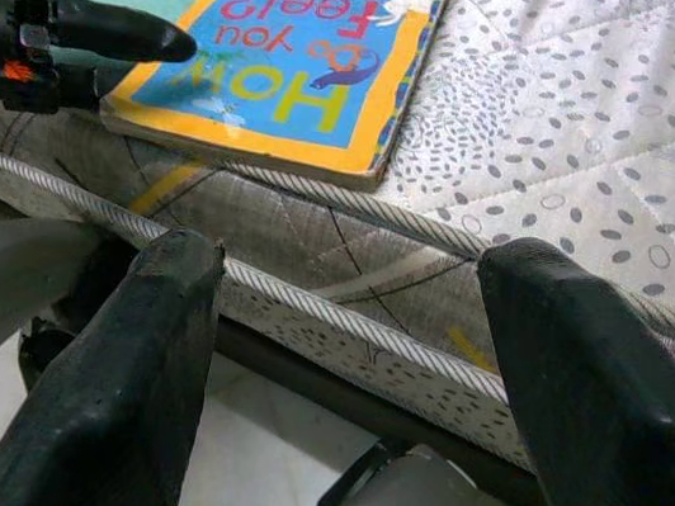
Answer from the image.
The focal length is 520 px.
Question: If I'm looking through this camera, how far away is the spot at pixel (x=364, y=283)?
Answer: 0.263 metres.

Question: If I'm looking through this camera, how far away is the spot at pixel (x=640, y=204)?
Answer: 0.236 metres.

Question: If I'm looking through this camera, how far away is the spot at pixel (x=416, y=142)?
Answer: 0.269 metres.

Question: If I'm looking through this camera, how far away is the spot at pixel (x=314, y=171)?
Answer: 0.259 metres.

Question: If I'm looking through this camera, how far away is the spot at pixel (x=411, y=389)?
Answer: 0.314 metres.

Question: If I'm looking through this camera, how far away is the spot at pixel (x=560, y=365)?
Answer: 0.073 metres.

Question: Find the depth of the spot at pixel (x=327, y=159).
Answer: 0.259 metres.

